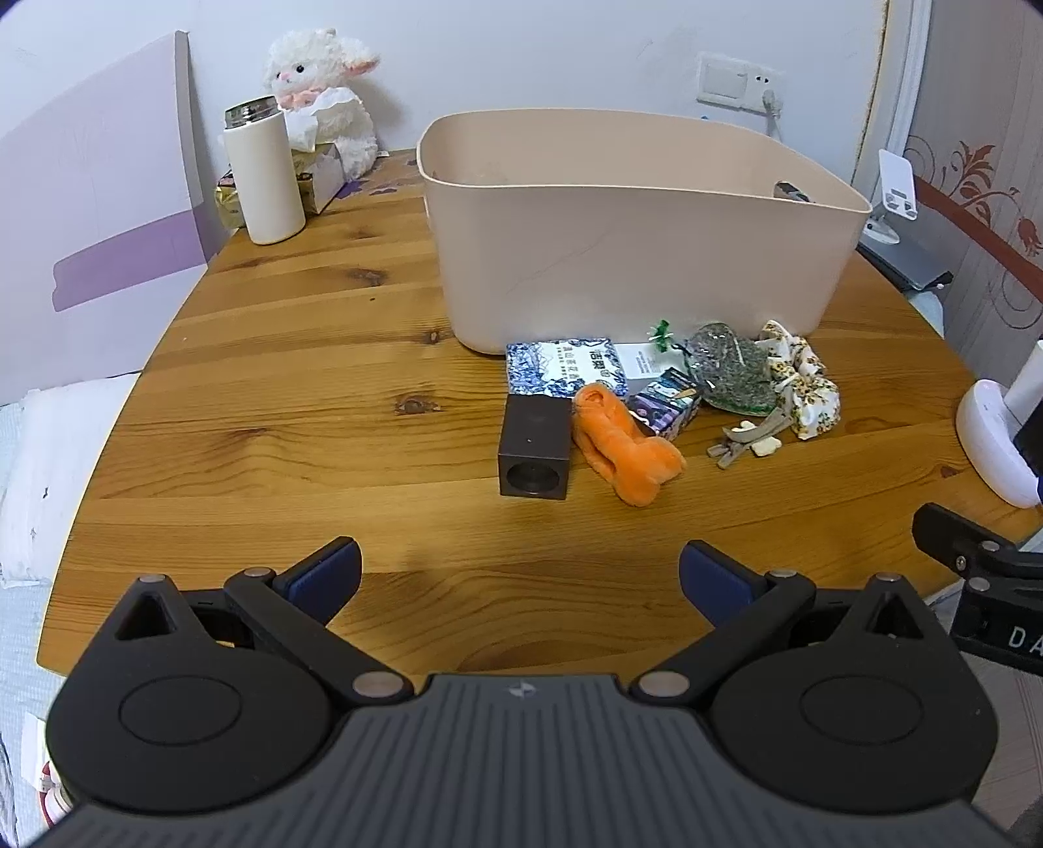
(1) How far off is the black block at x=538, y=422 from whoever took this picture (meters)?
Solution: Along the camera's viewing axis, the black block at x=538, y=422 is 0.226 meters out.
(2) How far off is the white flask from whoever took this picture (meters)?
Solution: Along the camera's viewing axis, the white flask is 0.340 meters out.
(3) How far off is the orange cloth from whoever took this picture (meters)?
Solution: Along the camera's viewing axis, the orange cloth is 0.220 meters out.
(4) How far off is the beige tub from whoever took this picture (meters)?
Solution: Along the camera's viewing axis, the beige tub is 0.222 meters out.
